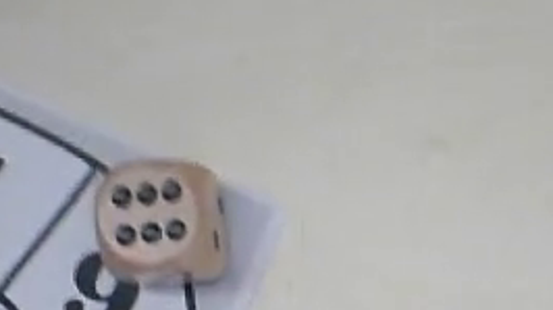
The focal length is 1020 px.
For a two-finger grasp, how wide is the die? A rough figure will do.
3 cm

